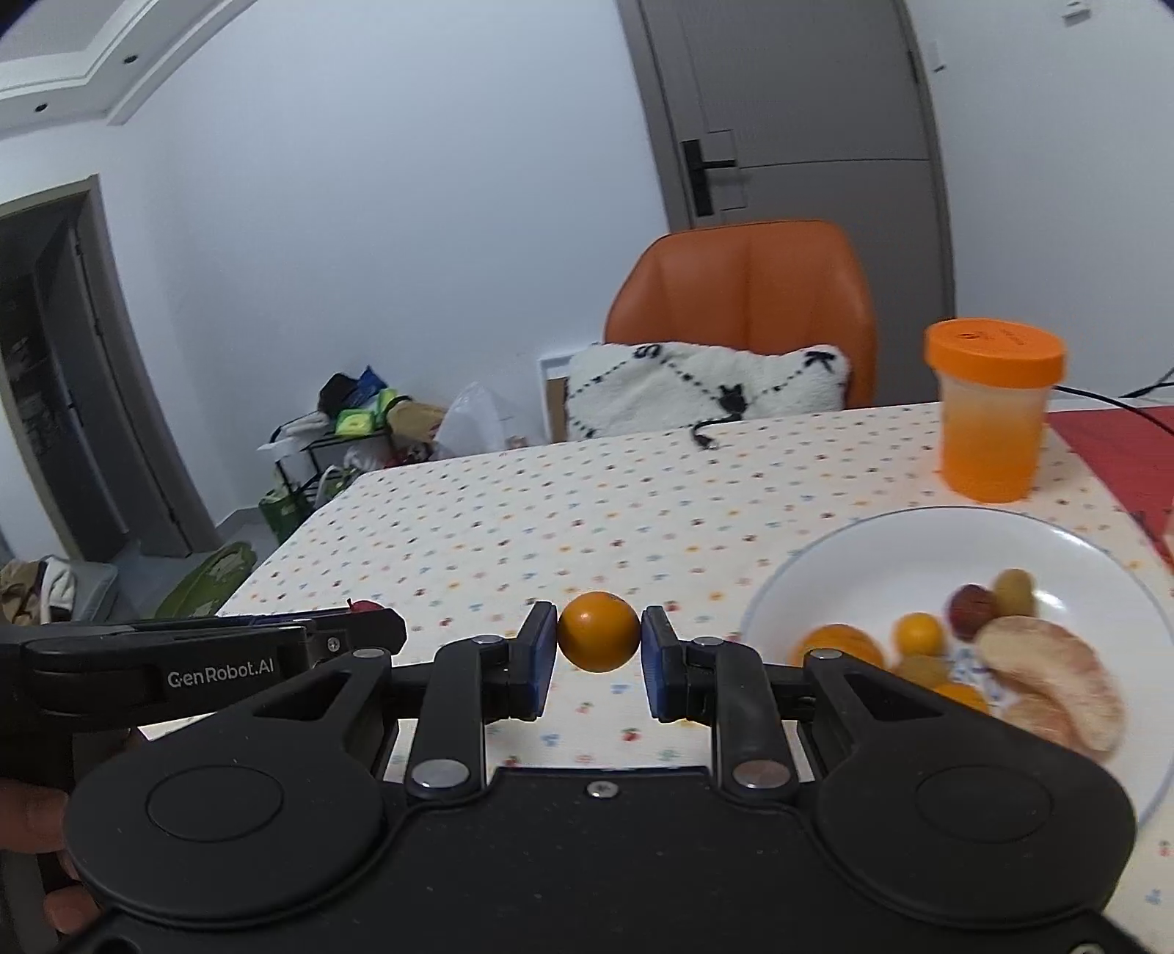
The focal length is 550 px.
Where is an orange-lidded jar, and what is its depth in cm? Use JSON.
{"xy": [992, 410], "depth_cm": 28.1}
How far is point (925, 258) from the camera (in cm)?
139.2
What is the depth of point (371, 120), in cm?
144.6
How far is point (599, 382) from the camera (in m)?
0.893
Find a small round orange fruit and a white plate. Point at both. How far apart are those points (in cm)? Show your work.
Small round orange fruit: at (599, 630), depth ≈ 13.1 cm
White plate: at (821, 565), depth ≈ 25.5 cm
Gap in the image plane ≈ 10.9 cm
Depth gap = 25.5 − 13.1 = 12.4 cm
Distance = √(gap in the image plane² + depth gap²) = √(10.9² + 12.4²) = 16.5 cm
